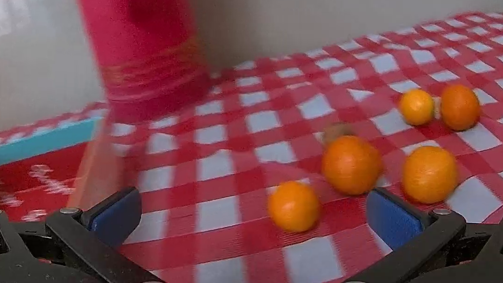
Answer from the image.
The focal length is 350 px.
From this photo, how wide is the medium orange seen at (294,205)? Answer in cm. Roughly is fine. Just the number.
3

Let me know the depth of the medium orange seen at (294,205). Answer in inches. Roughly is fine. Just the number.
8

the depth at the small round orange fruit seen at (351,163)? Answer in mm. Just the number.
213

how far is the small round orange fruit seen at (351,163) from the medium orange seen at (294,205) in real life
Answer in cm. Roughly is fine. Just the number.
5

